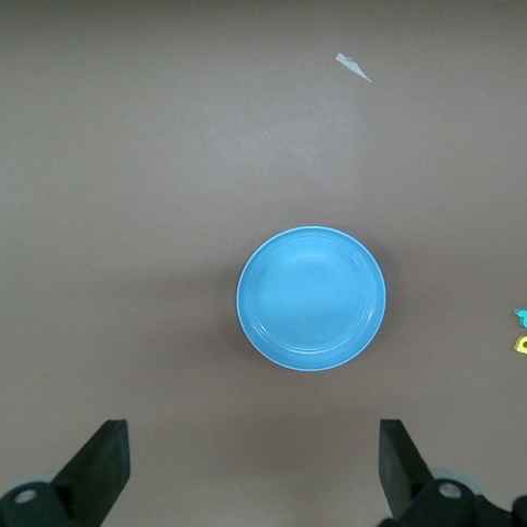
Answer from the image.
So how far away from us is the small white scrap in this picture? about 53.4 cm
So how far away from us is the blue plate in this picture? about 57.8 cm
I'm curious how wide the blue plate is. about 19.5 cm
